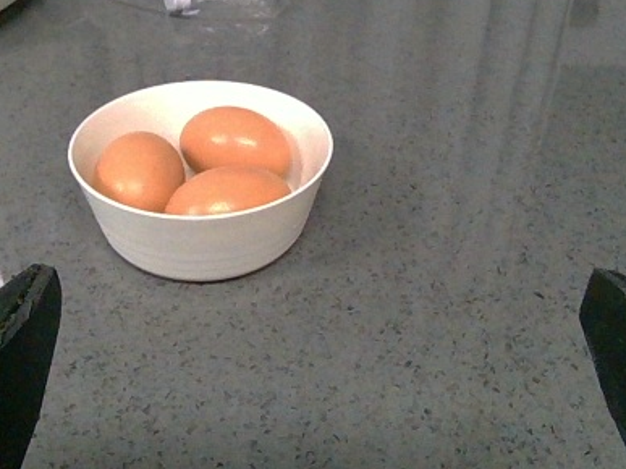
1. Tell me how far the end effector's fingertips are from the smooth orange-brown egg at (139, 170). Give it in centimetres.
19.2
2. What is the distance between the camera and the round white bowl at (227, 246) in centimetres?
25.9
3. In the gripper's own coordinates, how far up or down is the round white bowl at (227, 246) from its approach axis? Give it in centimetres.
down by 9.6
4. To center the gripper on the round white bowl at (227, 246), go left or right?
left
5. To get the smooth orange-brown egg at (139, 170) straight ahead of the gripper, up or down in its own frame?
down
